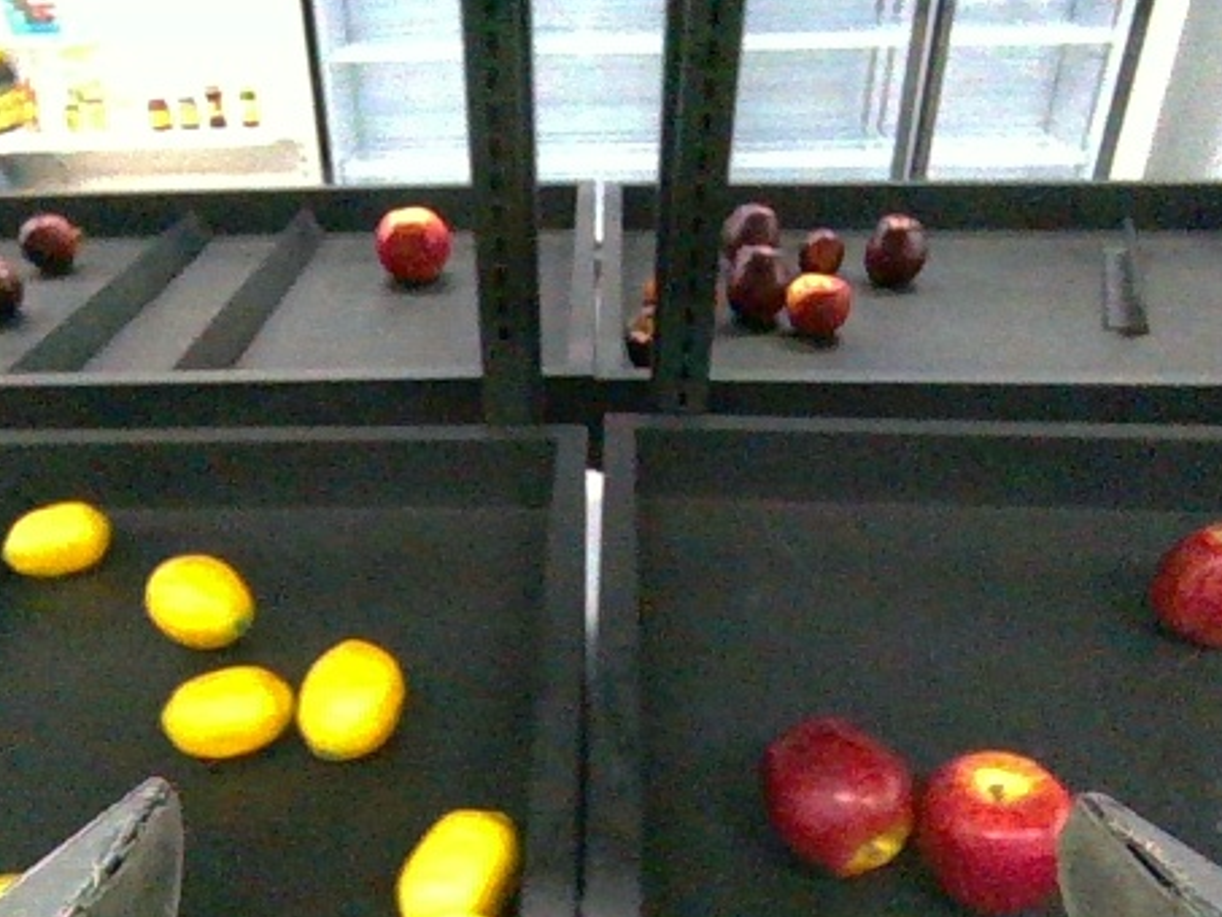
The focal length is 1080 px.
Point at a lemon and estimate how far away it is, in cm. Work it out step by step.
Position in the image: (198, 600)
Endpoints: (147, 602), (252, 602)
Span in the image = 252 - 147 = 105 px
Actual span ≈ 7.6 cm
Distance = focal length · actual span / span in the image = 1080 · 7.6 / 105 = 78.2 cm
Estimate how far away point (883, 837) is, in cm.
57.8
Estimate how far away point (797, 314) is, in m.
1.205
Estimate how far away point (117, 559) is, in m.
0.913
